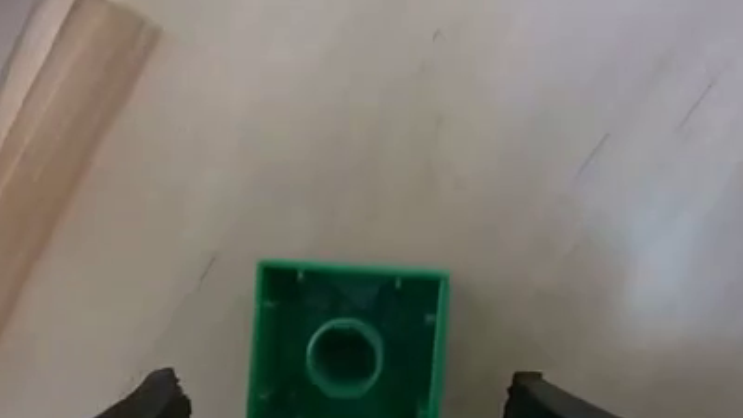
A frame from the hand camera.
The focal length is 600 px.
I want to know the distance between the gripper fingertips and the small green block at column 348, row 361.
0.012 m
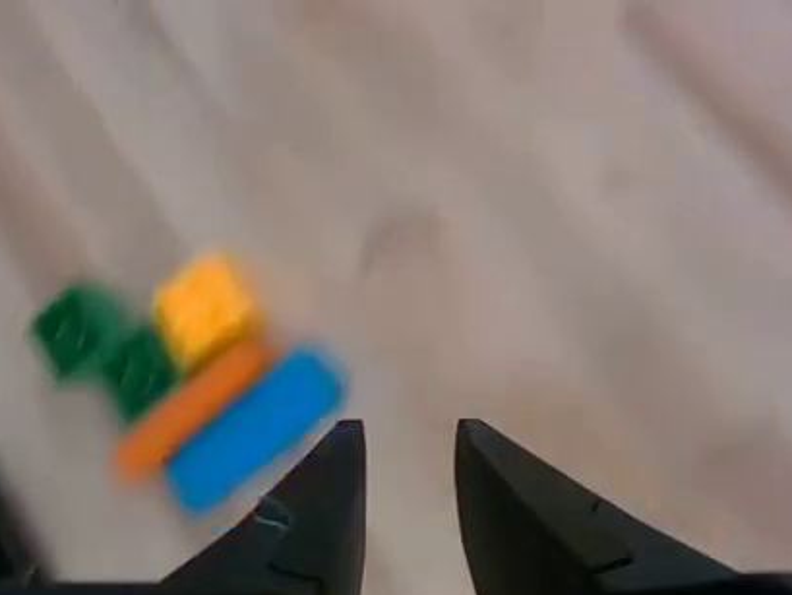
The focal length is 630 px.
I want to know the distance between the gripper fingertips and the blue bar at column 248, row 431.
0.137 m
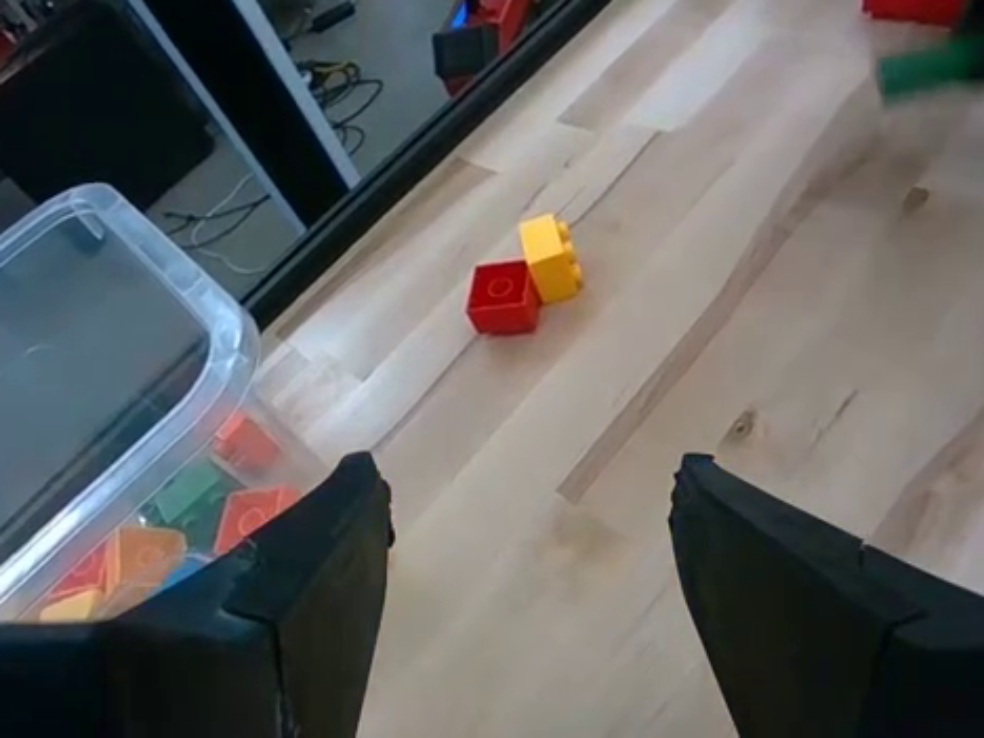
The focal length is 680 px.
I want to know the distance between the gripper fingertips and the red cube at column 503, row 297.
0.244 m
